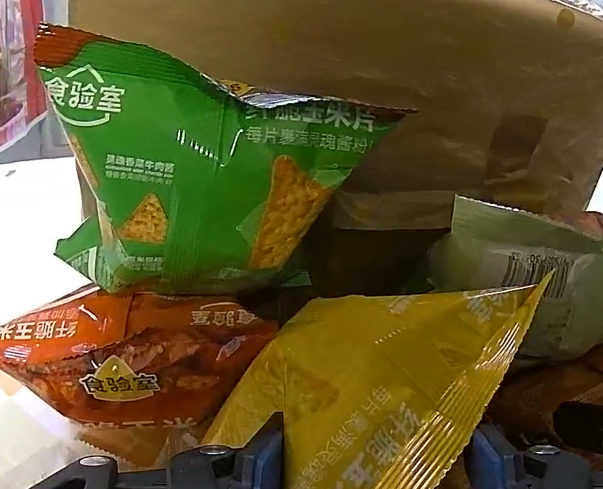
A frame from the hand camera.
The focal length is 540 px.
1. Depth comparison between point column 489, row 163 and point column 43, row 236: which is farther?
Point column 43, row 236.
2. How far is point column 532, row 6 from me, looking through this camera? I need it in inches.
About 6.4 inches.
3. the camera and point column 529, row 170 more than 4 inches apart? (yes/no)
Yes.
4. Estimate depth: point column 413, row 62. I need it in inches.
About 6.7 inches.
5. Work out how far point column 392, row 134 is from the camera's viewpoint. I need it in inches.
About 7.3 inches.
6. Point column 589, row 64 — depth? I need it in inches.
About 6.9 inches.
